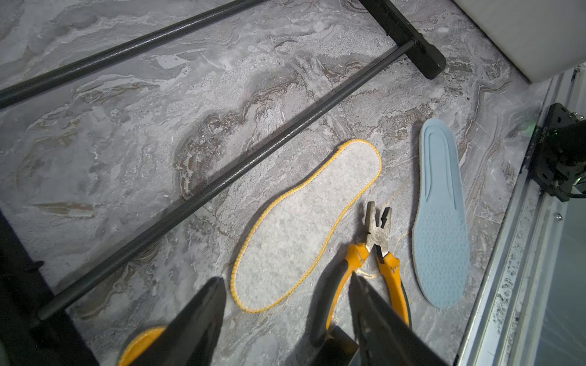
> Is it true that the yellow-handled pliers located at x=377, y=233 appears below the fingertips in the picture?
no
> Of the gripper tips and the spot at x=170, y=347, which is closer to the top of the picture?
the gripper tips
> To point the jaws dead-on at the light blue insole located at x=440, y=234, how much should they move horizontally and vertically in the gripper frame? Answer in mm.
right by 203 mm, down by 104 mm
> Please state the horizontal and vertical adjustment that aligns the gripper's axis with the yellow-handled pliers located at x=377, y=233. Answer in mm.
right by 105 mm, down by 80 mm
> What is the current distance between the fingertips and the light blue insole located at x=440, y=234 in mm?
272 mm
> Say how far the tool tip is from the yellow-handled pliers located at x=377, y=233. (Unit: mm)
180 mm
